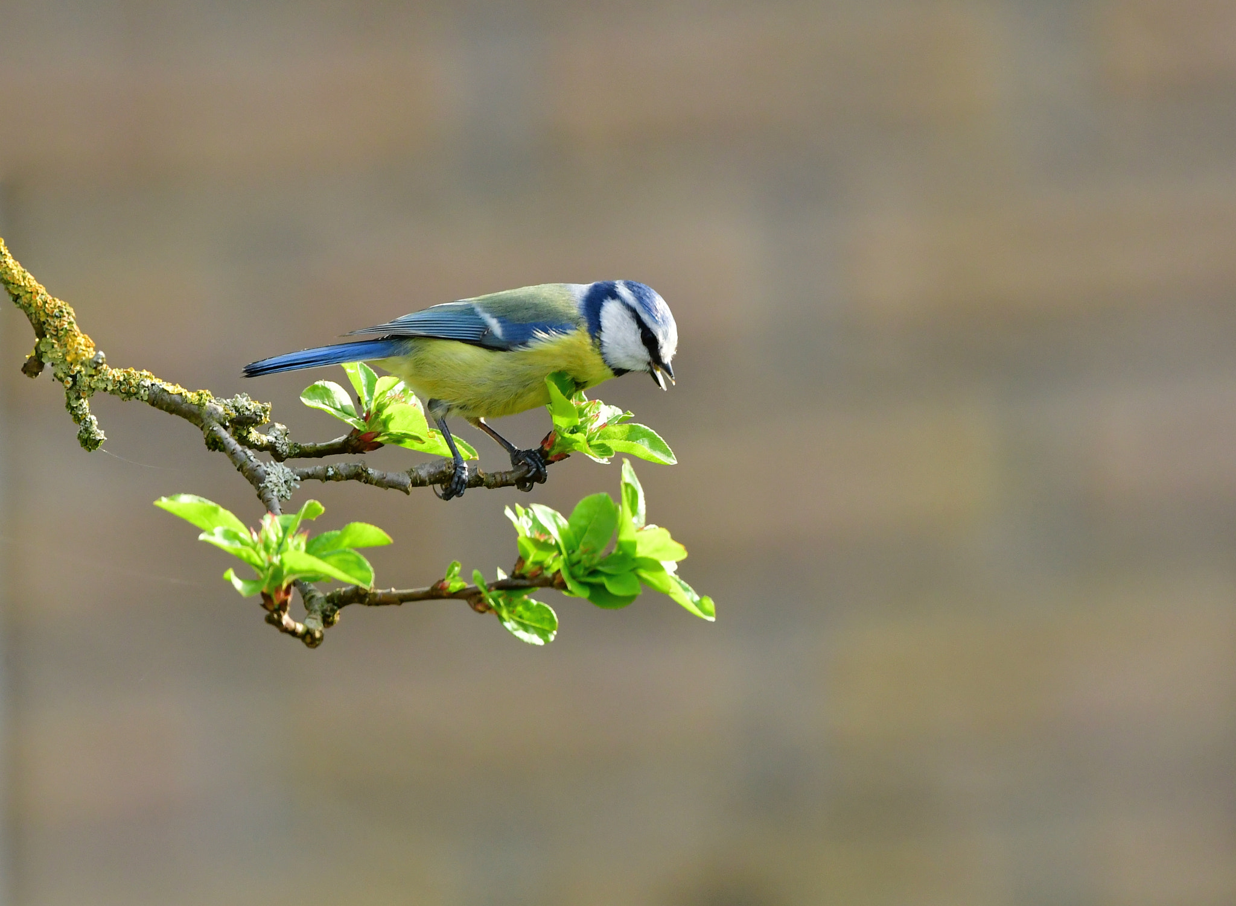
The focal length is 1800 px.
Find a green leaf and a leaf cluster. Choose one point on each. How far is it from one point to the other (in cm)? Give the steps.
Green leaf: pixel (201, 513), depth ≈ 45.9 cm
Leaf cluster: pixel (280, 546), depth ≈ 46.7 cm
Gap in the image plane ≈ 2.1 cm
Depth gap = 46.7 − 45.9 = 0.8 cm
Total distance = √(gap in the image plane² + depth gap²) = √(2.1² + 0.8²) = 2.2 cm
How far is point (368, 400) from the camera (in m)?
0.559
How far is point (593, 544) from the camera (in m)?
0.483
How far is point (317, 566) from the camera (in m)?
0.454
